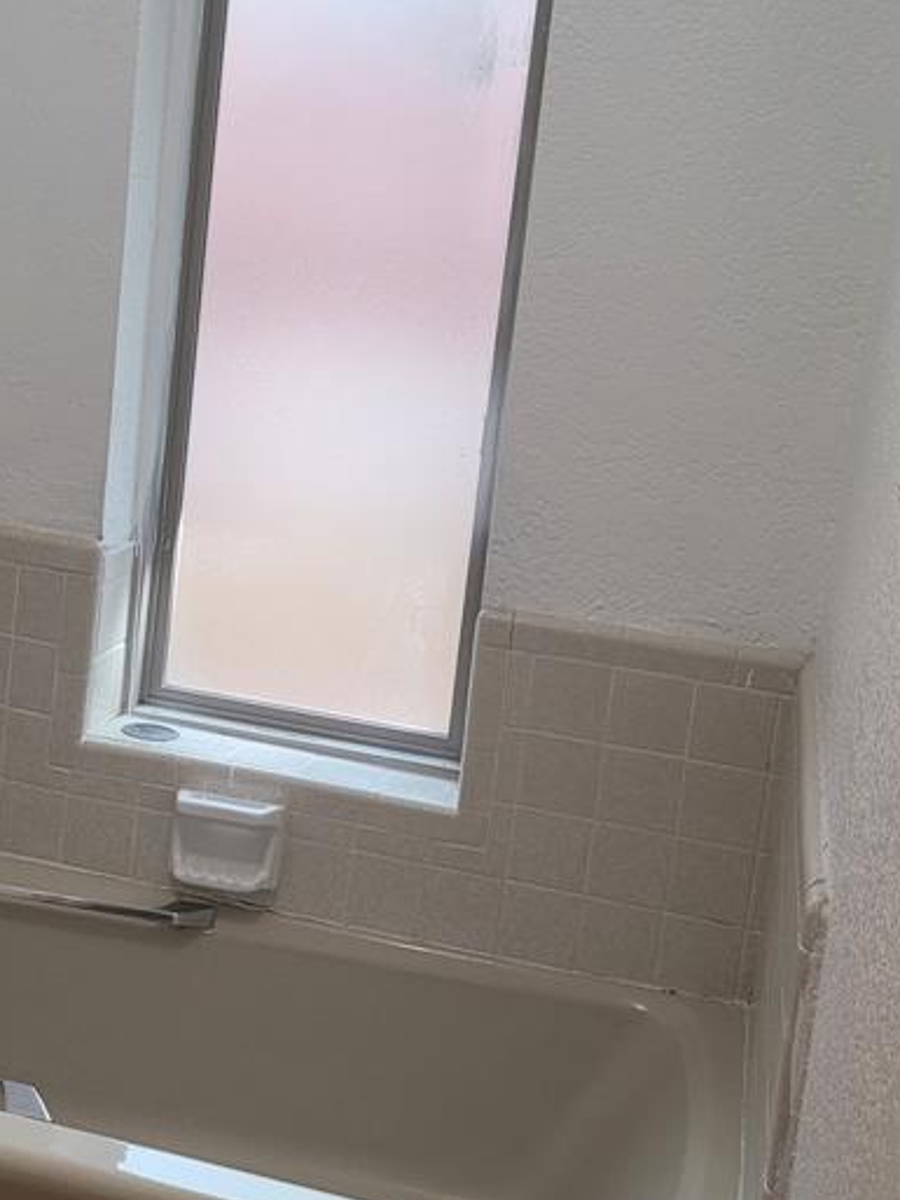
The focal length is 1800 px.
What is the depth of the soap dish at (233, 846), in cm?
260.4
